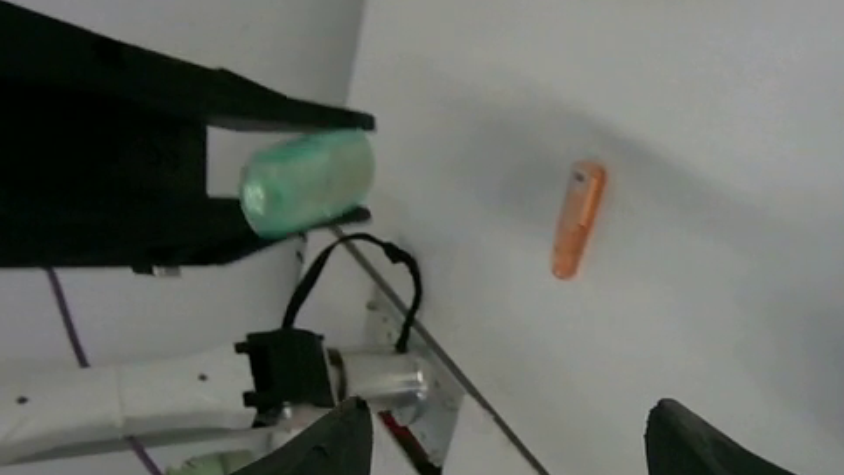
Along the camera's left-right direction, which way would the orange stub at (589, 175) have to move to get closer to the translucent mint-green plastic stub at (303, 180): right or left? left
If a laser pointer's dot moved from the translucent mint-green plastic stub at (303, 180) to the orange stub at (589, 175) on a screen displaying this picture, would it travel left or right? right
